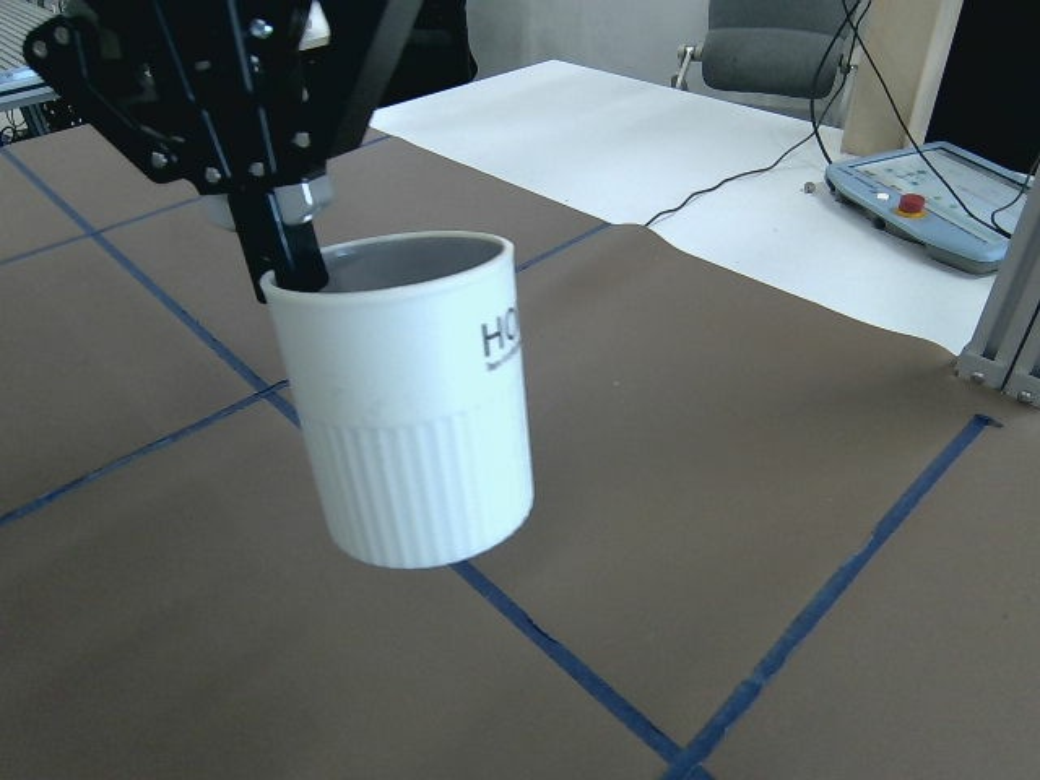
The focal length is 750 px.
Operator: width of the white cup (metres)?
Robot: 0.075 meters
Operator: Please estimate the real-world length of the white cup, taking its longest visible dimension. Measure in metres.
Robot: 0.119 meters
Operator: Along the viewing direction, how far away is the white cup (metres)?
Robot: 0.227 meters
